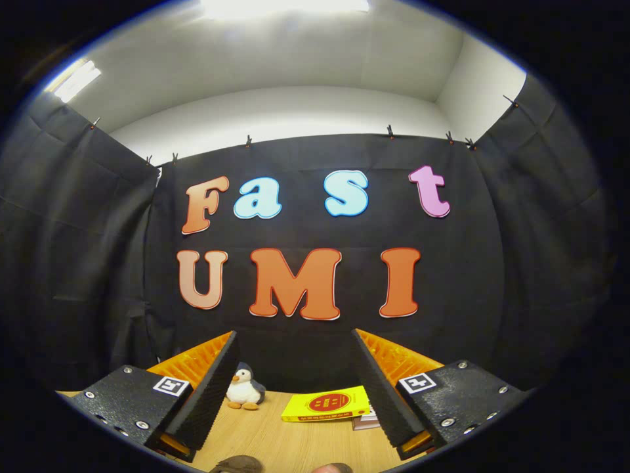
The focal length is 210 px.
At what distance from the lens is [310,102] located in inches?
61.26

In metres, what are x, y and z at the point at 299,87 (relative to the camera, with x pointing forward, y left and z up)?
(1.676, 0.103, 1.747)

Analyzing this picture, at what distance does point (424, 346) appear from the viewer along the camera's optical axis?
691 mm

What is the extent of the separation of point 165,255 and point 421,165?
148.4 cm

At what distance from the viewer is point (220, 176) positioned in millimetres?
1088

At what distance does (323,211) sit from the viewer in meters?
0.93

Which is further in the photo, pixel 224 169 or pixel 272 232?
pixel 224 169

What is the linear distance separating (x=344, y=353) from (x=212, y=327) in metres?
0.61

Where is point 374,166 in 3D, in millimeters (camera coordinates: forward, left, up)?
(979, -296, 392)

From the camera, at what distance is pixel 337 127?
4.686 ft

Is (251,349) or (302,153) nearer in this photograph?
(251,349)

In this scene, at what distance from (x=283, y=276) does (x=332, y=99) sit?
5.874ft

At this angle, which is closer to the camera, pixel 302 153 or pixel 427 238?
pixel 427 238

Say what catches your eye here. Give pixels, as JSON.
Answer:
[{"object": "counter", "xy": [287, 440]}]

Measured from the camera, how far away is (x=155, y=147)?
1456 millimetres

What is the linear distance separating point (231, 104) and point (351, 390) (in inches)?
98.66

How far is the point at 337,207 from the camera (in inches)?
36.49

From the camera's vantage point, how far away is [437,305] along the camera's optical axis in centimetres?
74.1
